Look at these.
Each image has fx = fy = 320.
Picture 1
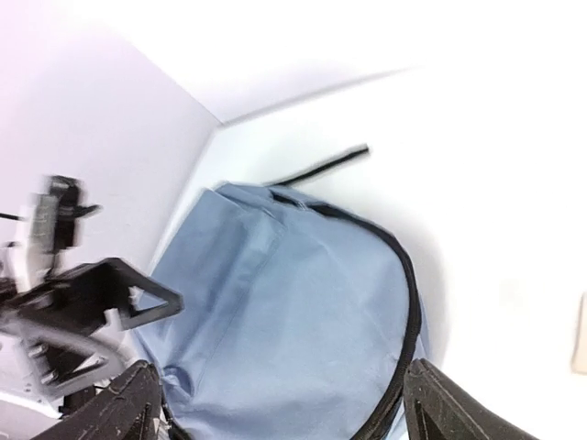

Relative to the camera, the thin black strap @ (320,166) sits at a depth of 0.536 m.
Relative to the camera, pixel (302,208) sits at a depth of 0.359 m.
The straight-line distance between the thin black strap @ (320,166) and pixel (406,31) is 0.302 m.
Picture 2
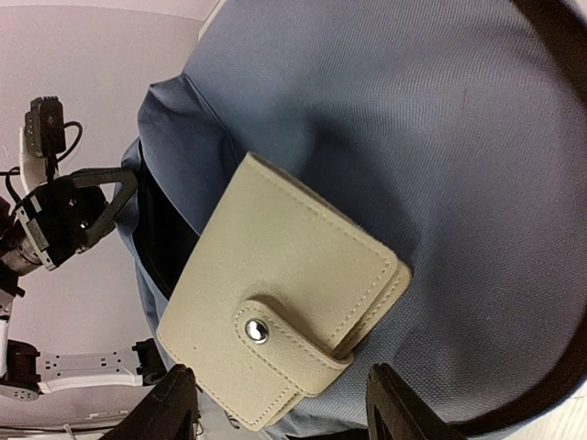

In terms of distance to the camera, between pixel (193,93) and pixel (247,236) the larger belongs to pixel (193,93).
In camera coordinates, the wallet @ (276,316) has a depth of 0.110 m.
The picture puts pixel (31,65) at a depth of 0.505 m.
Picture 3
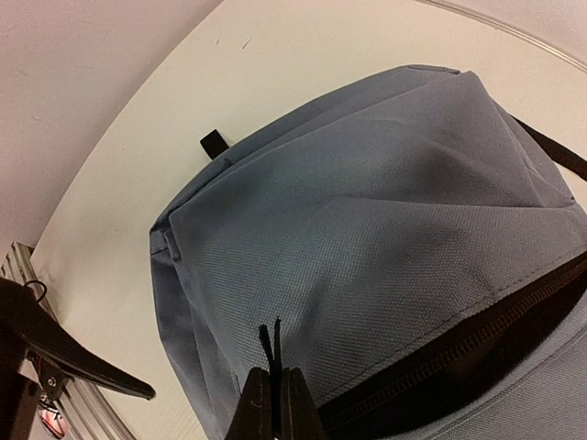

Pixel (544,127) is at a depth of 0.261 m.
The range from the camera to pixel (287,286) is 0.125 m.
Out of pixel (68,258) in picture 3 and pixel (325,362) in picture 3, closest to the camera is pixel (325,362) in picture 3.
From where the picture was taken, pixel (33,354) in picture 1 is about 0.142 m away.
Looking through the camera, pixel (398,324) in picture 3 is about 0.095 m away.
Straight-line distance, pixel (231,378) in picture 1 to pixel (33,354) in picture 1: 0.196 m.
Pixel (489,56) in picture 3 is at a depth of 0.307 m.
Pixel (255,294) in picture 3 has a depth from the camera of 0.130 m.
